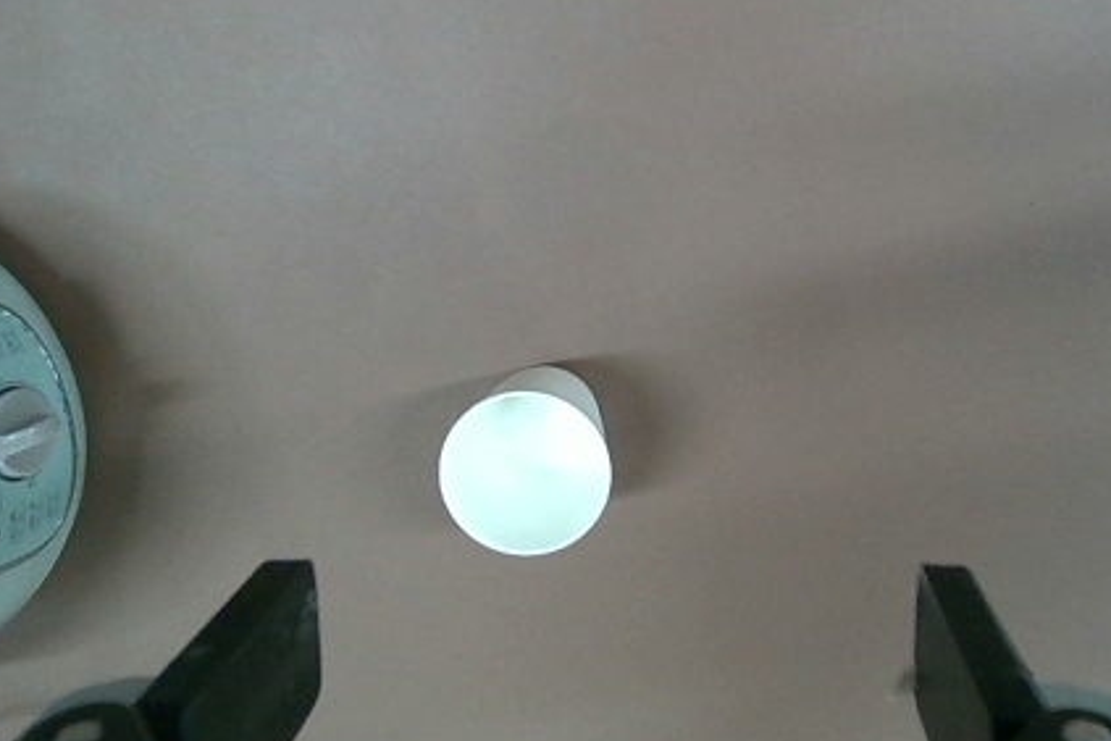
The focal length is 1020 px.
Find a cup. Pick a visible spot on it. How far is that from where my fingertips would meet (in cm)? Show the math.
Where the fingertips would meet: at (616, 619), depth: about 16.4 cm
Cup: at (526, 469), depth: about 46.2 cm
Forward = object depth - fingertip depth = 46.2 - 16.4 = 29.8 cm
Right of the fingertips: about -6.0 cm
Down from the fingertips: about 4.4 cm
Total distance = sqrt(forward^2 + right^2 + down^2) = sqrt(29.8^2 + (-6.0)^2 + 4.4^2) = 30.7 cm
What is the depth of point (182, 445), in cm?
53.4
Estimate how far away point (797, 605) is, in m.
0.555
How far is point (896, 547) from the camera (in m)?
0.552
